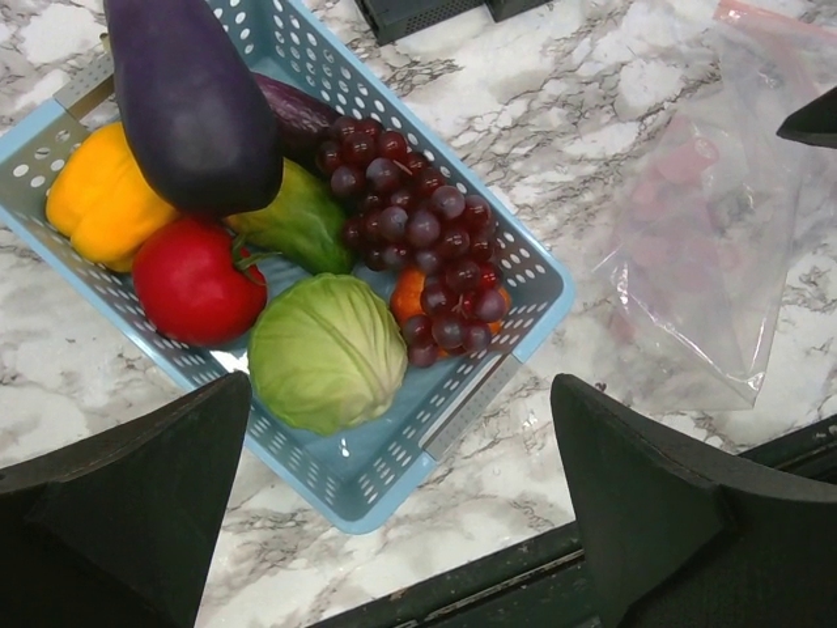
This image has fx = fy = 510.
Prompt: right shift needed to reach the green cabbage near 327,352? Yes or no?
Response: No.

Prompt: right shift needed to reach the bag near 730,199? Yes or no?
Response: Yes.

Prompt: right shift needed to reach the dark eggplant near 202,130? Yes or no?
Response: No.

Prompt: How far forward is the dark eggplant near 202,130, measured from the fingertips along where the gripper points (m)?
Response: 0.152 meters from the fingertips.

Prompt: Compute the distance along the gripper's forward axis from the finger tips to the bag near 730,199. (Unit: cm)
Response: Approximately 29.6 centimeters.

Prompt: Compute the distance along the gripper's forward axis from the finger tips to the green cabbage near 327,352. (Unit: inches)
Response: Something like 3.6 inches.

